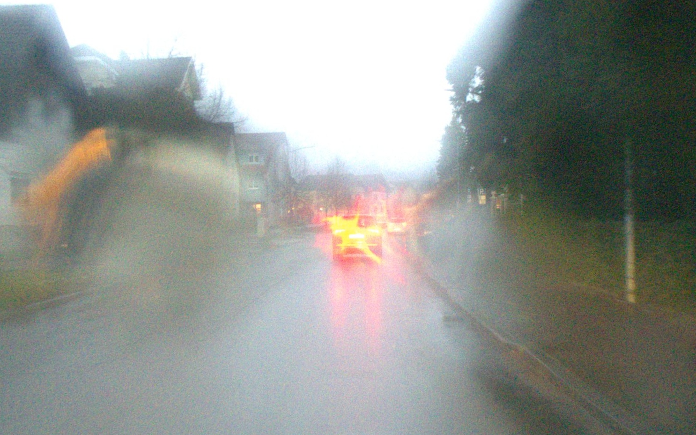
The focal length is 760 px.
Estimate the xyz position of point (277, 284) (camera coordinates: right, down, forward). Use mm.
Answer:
(-1636, 1470, 17464)

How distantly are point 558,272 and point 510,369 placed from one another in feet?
29.2

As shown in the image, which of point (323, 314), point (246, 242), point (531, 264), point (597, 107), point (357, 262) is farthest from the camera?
point (246, 242)

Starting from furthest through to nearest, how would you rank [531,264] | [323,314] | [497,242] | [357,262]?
[357,262], [497,242], [531,264], [323,314]

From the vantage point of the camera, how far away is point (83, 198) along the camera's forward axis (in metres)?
46.9

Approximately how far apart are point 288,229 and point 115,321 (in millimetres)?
48065

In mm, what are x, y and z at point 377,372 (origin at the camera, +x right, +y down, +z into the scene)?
(288, 1436, 7346)

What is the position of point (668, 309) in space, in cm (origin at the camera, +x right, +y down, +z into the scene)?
(444, 121, 1053)

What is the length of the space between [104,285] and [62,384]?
1080cm

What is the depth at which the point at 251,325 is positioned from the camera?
10.6 m

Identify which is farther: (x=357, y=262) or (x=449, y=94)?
(x=357, y=262)

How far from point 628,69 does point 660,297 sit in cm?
401

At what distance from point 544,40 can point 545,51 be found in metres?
0.42

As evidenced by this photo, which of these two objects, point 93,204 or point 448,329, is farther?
point 93,204

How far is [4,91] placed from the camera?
16.8 metres

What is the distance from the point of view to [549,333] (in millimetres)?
9591

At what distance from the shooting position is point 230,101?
3311 centimetres

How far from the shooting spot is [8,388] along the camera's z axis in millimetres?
6651

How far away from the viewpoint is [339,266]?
26479 millimetres

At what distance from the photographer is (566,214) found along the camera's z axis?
15.7 meters

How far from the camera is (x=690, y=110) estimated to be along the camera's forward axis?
24.8 ft

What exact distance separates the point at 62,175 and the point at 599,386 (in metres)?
34.1

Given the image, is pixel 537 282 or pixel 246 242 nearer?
pixel 537 282
